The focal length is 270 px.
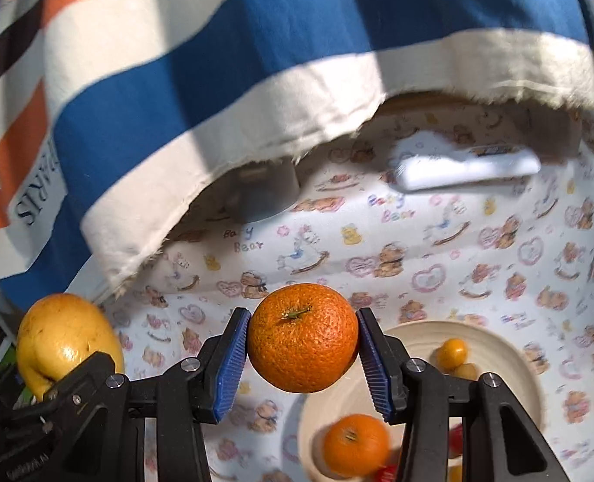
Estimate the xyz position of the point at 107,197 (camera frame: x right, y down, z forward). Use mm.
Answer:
(-103, -24, 117)

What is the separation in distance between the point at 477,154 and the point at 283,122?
16.7 centimetres

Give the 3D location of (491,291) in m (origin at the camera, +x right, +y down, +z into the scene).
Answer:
(0.213, 0.055, 0.232)

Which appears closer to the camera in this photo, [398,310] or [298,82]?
[298,82]

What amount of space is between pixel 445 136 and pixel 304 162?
0.177 meters

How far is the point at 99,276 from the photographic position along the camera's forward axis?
199mm

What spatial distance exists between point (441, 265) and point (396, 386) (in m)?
0.198

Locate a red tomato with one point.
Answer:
(385, 478)

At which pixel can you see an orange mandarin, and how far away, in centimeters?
(303, 335), 9.4 centimeters

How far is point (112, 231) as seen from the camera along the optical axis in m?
0.122

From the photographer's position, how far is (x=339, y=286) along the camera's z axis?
24.9cm

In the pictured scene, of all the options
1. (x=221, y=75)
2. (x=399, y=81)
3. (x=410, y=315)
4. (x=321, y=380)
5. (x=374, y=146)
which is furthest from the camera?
(x=374, y=146)

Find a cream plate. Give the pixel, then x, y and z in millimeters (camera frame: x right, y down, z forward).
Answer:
[510,355], at (183, 98, 157)

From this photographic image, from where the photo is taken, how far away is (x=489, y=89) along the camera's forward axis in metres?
0.127

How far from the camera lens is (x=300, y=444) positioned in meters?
0.154

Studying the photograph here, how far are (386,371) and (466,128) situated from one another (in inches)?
12.71

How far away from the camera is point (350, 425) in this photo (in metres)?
0.147

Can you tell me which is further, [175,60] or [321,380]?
[175,60]

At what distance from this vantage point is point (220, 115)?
0.522ft

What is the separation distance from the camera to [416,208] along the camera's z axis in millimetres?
204
